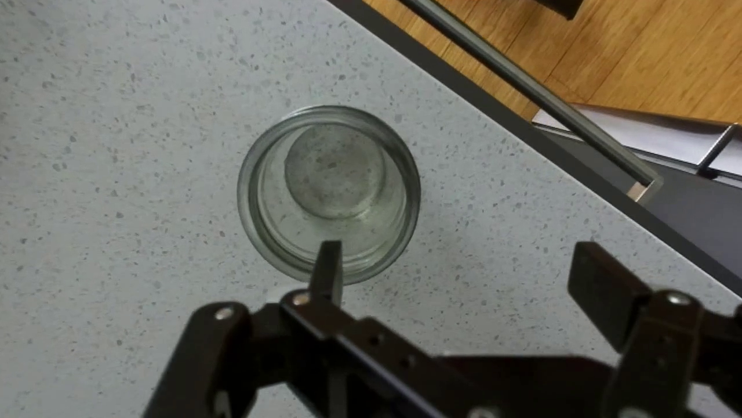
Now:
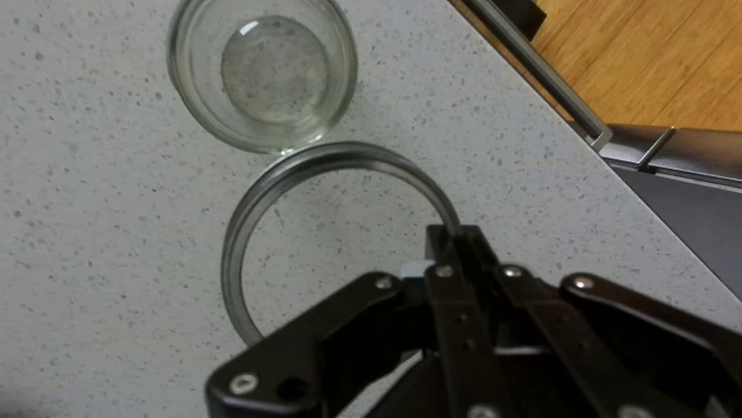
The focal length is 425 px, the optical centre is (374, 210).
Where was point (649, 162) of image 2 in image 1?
[709, 165]
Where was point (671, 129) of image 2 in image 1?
[734, 125]
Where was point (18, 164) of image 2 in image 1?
[114, 303]
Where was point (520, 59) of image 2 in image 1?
[560, 120]
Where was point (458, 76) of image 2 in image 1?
[497, 178]
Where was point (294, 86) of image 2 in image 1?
[341, 210]
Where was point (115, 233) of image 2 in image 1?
hidden
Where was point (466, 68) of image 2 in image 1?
[505, 169]
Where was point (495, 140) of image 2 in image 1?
[539, 230]
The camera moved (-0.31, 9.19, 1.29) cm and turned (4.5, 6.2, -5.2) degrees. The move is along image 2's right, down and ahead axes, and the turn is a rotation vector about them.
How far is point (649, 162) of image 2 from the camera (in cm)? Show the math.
In image 1: (709, 165)
Lens distortion: small
With the camera's turn undone = (709, 165) rotated by (-4.5, -6.2, 5.2) degrees = (640, 227)
Parallax in y = 227 - 162 = 65 px
Pixels from centre = 227 - 210 = 17 px
Depth = (focal length × move down - pixels from centre × move ahead) / parallax = (425 × 9.19 - 17 × 1.29) / 65 = (3905.75 - 21.93) / 65 = 3883.82 / 65 = 59.8 cm
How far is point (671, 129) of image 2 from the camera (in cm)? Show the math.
In image 1: (734, 125)
Lens distortion: small
With the camera's turn undone = (734, 125) rotated by (-4.5, -6.2, 5.2) degrees = (663, 192)
Parallax in y = 192 - 129 = 63 px
Pixels from centre = 192 - 210 = -18 px
Depth = (focal length × move down - pixels from centre × move ahead) / parallax = (425 × 9.19 - (-18) × 1.29) / 63 = (3905.75 - (-23.22)) / 63 = 3928.97 / 63 = 62.4 cm
